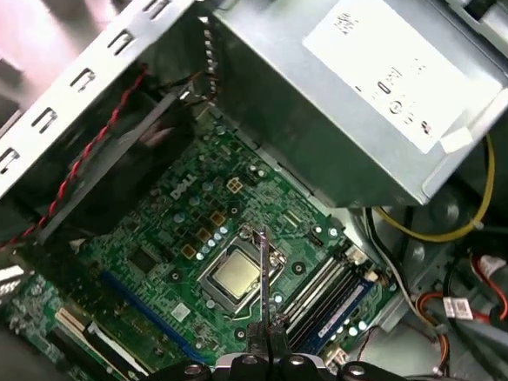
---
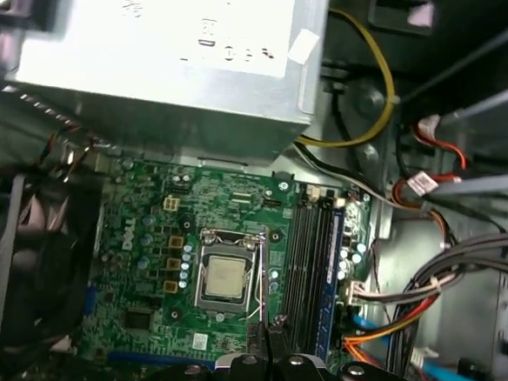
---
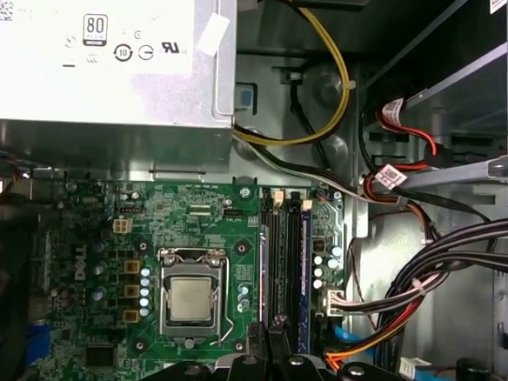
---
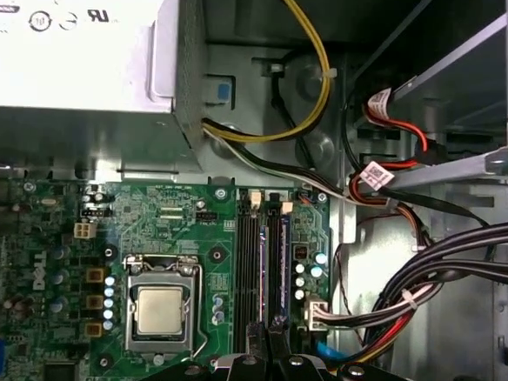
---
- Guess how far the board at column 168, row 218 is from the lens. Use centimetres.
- Its depth is about 24.0cm.
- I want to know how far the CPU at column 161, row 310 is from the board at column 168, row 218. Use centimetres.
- About 6.2cm apart.
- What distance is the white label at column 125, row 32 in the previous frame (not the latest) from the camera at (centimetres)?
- Roughly 12.5cm from the viewpoint.
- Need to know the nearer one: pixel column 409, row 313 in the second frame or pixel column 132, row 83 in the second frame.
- Pixel column 132, row 83 in the second frame.
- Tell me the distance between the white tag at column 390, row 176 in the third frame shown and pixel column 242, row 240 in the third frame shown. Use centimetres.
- Estimated: 11.7cm.
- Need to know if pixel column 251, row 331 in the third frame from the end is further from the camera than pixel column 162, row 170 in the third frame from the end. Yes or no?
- No
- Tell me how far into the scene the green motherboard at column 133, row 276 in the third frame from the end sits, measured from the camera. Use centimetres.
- The green motherboard at column 133, row 276 in the third frame from the end sits about 28.0cm away.
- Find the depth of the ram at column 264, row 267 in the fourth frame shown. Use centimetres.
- About 23.7cm from the camera.
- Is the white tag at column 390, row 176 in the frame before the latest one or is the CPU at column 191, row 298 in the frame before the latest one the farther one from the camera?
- The CPU, it's more distant.
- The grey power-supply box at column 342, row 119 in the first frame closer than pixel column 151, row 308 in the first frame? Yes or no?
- Yes
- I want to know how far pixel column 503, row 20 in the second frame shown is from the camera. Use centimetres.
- I'd estimate 21.2cm.
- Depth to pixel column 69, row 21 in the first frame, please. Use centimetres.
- 30.4cm from the camera.
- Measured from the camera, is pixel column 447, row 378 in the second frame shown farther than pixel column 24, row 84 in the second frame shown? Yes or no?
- Yes
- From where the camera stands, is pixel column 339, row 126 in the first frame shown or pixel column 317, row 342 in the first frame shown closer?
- Pixel column 339, row 126 in the first frame shown, it seems.
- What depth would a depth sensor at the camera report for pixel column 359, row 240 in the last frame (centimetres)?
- Close to 26.7cm.
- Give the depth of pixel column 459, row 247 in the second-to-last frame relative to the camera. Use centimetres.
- 21.8cm.
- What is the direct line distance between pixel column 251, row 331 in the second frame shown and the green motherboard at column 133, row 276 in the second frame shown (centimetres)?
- Close to 17.3cm.
